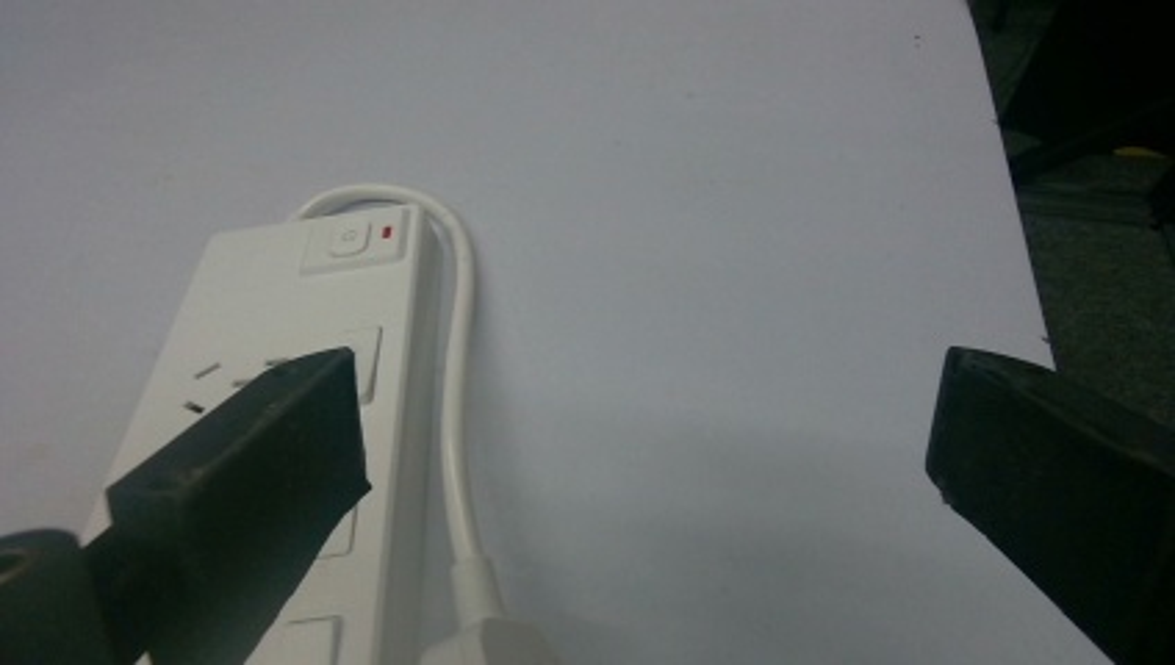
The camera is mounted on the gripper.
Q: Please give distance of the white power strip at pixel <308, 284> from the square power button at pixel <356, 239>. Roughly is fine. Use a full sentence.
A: The straight-line distance between the white power strip at pixel <308, 284> and the square power button at pixel <356, 239> is 23 millimetres.
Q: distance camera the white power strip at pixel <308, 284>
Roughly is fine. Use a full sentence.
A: The camera's distance to the white power strip at pixel <308, 284> comes out to 212 millimetres.
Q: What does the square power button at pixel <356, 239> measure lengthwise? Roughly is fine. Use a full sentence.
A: In the real world, the longest dimension of the square power button at pixel <356, 239> is about 40 millimetres.
